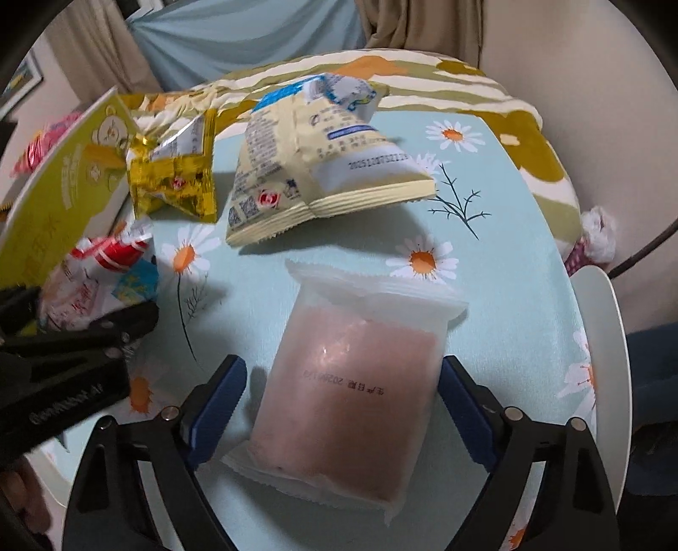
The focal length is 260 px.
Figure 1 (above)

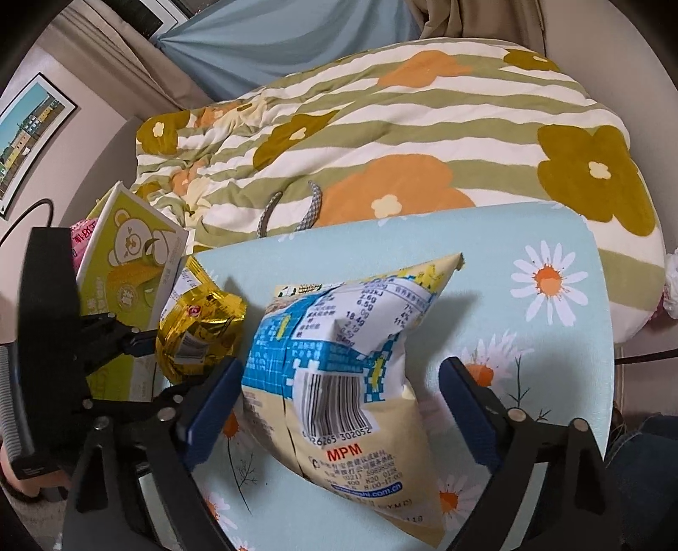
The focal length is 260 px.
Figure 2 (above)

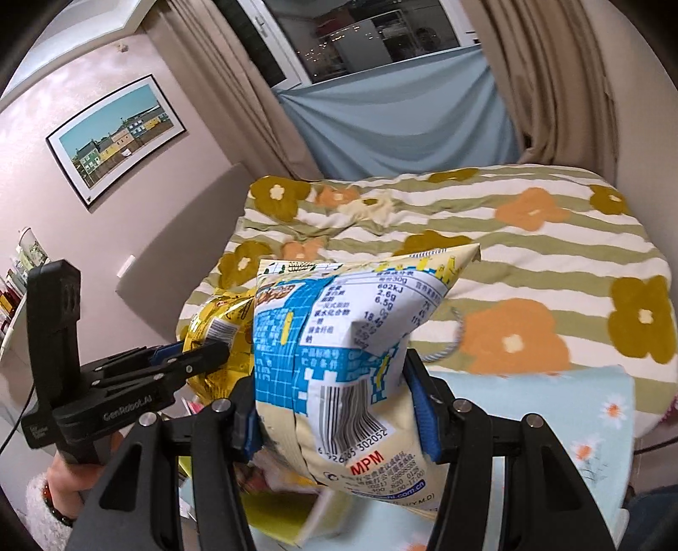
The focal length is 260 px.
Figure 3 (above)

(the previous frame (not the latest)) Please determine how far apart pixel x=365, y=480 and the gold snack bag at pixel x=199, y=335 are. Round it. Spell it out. five inches
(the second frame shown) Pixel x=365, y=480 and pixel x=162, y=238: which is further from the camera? pixel x=162, y=238
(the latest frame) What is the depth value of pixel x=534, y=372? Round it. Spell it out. sixteen inches
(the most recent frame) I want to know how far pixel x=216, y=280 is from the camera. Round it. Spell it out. forty-two inches
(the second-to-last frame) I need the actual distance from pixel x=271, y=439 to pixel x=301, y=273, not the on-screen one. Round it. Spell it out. five inches
